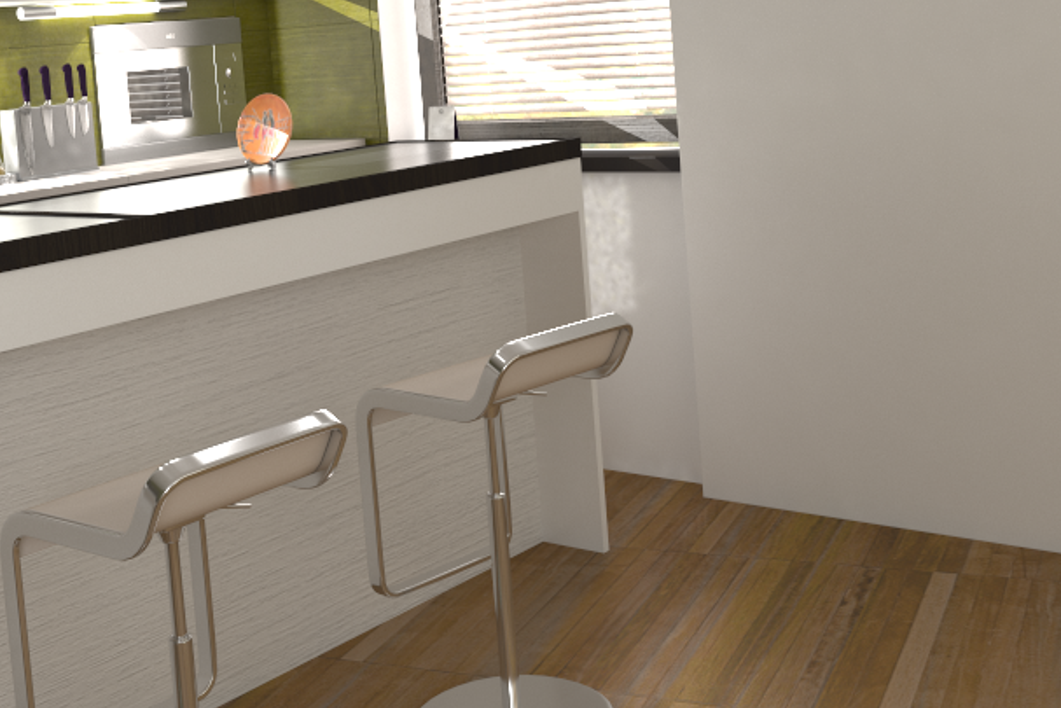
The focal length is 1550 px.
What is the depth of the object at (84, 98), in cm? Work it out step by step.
Edges: (79, 63), (86, 135)
Physical size ≈ 23.0 cm
Size in pixels = √((86 - 79)² + (135 - 63)²) = 72 px
Distance from the camera = focal length · physical size / size in pixels = 1550 · 23.0 / 72 = 495.1 cm
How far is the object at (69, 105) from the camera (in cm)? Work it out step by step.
Edges: (66, 62), (73, 139)
Physical size ≈ 24.6 cm
Size in pixels = √((73 - 66)² + (139 - 62)²) = 77 px
Distance from the camera = focal length · physical size / size in pixels = 1550 · 24.6 / 77 = 495.2 cm
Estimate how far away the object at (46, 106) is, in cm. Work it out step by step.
Edges: (45, 64), (50, 147)
Physical size ≈ 26.0 cm
Size in pixels = √((50 - 45)² + (147 - 64)²) = 83 px
Distance from the camera = focal length · physical size / size in pixels = 1550 · 26.0 / 83 = 485.5 cm
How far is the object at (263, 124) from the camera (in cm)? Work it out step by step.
Edges: (263, 93), (263, 164)
Physical size ≈ 18.2 cm
Size in pixels = 164 - 93 = 71 px
Distance from the camera = focal length · physical size / size in pixels = 1550 · 18.2 / 71 = 397.3 cm
